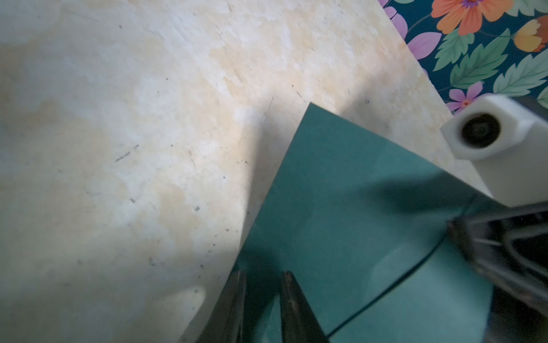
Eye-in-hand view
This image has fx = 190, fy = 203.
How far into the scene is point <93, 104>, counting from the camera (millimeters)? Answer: about 88 millimeters
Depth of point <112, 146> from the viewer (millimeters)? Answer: about 87 millimeters
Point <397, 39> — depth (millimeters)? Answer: about 260 millimeters
